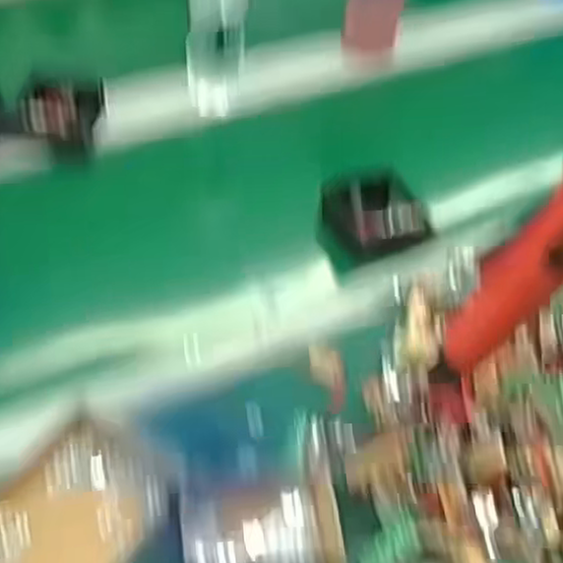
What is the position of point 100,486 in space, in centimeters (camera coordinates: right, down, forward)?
(-13.2, 15.0, 53.5)

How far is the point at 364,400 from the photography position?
0.599 m

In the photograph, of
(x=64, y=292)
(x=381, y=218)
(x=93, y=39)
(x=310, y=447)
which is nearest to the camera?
(x=310, y=447)

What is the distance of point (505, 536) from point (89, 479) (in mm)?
307

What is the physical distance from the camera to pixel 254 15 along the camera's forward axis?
1.330 meters

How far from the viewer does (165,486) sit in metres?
0.531

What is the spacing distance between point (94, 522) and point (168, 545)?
58 mm

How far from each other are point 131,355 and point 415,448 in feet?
1.881

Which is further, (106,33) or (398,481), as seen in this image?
(106,33)

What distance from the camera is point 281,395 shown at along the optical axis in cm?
59.0

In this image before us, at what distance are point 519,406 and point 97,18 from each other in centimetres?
90.9

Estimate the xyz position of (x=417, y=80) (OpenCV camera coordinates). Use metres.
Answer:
(0.180, -0.265, 0.992)

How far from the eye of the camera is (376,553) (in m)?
0.514

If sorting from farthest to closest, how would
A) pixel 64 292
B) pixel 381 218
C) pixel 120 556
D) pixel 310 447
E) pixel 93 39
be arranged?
1. pixel 93 39
2. pixel 64 292
3. pixel 381 218
4. pixel 310 447
5. pixel 120 556

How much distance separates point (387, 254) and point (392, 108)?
0.351 metres

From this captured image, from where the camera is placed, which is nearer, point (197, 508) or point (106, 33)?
point (197, 508)

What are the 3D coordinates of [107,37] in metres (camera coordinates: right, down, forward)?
(-0.273, -0.382, 1.174)

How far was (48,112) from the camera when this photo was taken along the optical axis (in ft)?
2.655

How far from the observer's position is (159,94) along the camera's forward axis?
120.4 cm

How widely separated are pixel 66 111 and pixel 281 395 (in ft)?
1.418

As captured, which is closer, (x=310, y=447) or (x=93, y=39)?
(x=310, y=447)

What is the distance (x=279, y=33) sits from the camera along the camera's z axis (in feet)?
4.413

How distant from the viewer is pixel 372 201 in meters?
0.780
